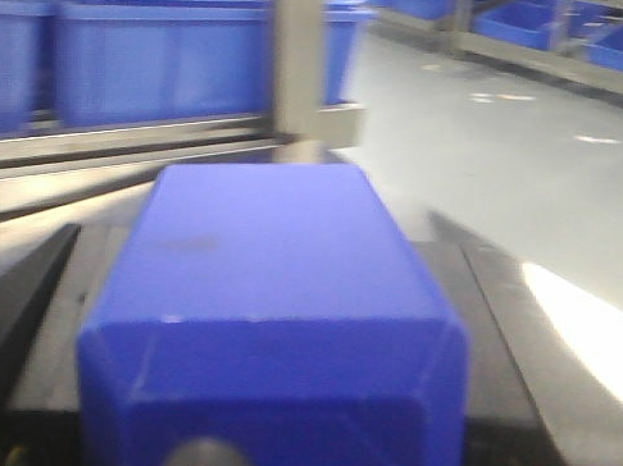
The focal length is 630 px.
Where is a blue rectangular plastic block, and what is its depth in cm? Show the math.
Pixel: (271, 323)
Endpoints: (86, 320), (460, 320)
Size in the image = 460 - 86 = 374 px
True size ~ 4.1 cm
Depth = focal length * true size / size in the image = 630 * 4.1 / 374 = 6.9 cm
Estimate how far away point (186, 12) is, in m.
0.80
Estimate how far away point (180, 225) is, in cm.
9.1
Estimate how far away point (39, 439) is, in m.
0.07
